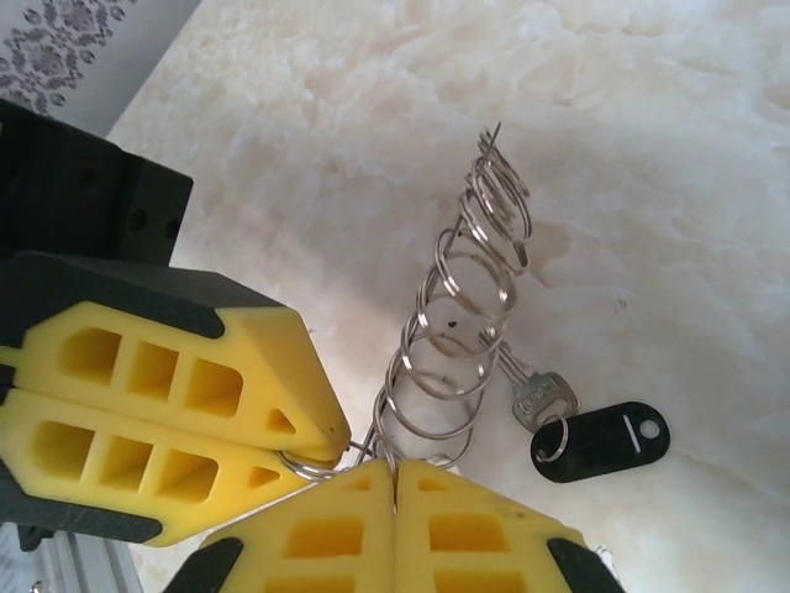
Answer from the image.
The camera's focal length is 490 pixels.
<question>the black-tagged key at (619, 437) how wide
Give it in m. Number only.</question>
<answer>0.021</answer>
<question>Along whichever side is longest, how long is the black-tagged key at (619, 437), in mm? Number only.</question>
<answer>49</answer>
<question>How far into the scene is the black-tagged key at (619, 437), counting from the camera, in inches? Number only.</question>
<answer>6.8</answer>
